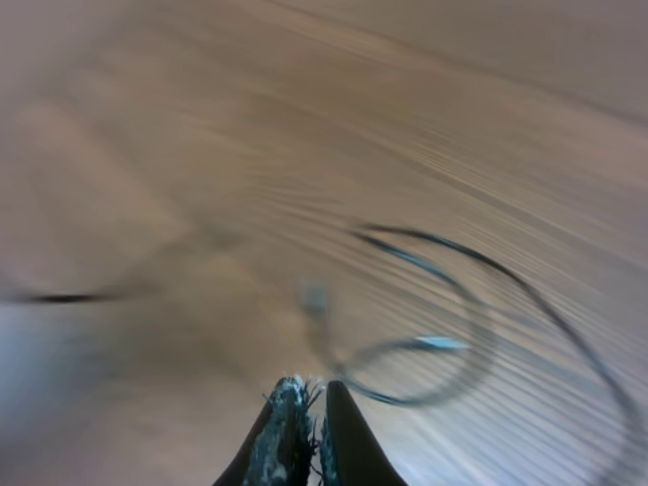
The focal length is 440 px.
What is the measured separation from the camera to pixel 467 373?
0.357 m

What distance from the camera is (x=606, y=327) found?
1.154 ft

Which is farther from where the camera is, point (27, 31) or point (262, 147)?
point (27, 31)

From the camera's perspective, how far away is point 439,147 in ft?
1.600

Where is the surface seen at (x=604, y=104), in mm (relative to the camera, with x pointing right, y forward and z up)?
(298, 463, 147)

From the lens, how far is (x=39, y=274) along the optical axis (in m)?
0.522

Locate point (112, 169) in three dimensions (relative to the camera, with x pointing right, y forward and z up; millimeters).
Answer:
(-289, 594, 101)

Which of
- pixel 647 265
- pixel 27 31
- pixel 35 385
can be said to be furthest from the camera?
pixel 27 31

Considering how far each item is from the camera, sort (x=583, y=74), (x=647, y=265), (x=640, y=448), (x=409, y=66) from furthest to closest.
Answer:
(x=409, y=66) → (x=583, y=74) → (x=647, y=265) → (x=640, y=448)

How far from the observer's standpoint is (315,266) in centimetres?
44.2

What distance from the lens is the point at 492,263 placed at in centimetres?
40.2

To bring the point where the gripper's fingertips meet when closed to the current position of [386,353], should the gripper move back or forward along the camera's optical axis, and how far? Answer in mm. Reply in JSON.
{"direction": "forward", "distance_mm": 285}

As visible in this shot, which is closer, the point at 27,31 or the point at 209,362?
the point at 209,362

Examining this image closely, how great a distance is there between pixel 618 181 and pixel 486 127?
142 millimetres

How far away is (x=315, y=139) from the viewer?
538 mm

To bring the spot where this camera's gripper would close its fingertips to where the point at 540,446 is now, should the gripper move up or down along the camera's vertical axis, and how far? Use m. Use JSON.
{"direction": "down", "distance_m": 0.114}

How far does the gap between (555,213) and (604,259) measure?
0.195ft

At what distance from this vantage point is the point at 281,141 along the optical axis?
0.549 metres

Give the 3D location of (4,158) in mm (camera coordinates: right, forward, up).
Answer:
(-494, 668, 131)

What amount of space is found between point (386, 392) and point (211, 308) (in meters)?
0.193

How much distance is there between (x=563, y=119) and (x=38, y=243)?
0.641m

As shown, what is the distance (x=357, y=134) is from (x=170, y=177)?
0.798ft

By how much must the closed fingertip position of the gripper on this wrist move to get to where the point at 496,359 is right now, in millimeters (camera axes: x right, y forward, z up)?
(141, 262, -61)

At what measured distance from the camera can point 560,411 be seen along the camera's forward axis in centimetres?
32.8

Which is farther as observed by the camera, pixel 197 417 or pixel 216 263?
pixel 216 263

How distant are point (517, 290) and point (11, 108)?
83.6 cm

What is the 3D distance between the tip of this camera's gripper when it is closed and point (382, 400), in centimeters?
28.6
